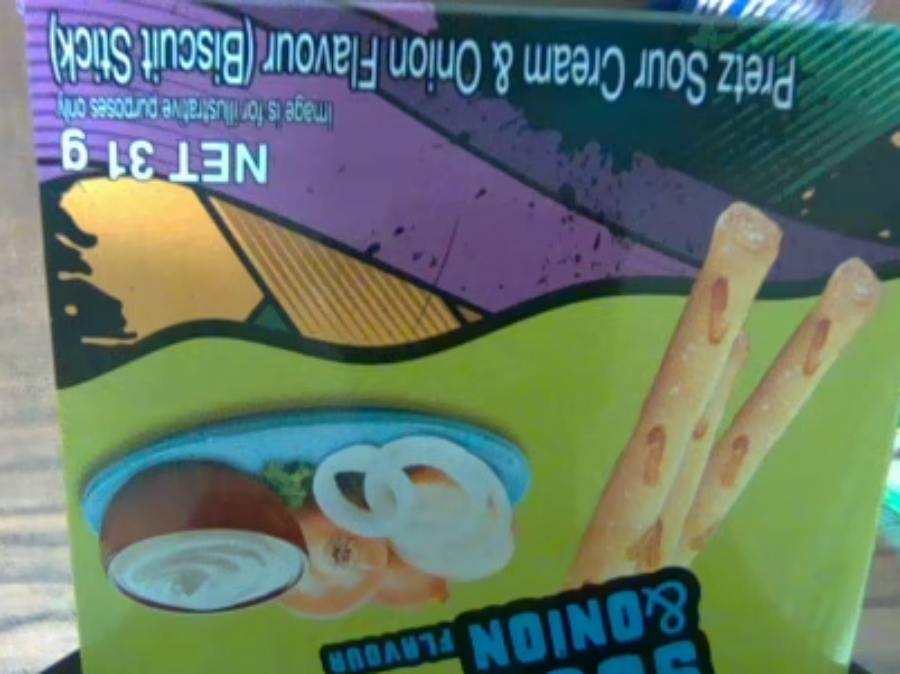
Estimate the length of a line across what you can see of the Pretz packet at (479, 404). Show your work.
Actual span ≈ 7.5 cm
Edges: (58, 401), (895, 407)
Apparent span = √((895 - 58)² + (407 - 401)²) = 837 px
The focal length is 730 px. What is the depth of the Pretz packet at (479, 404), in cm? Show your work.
Distance from the camera = focal length × actual span / apparent span = 730 × 7.5 / 837 = 6.5 cm
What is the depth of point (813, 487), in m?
0.07
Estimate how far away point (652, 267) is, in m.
0.06
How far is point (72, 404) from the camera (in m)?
0.06
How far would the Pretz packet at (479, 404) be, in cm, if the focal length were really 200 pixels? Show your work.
Distance from the camera = focal length × actual span / apparent span = 200 × 7.5 / 837 = 1.8 cm
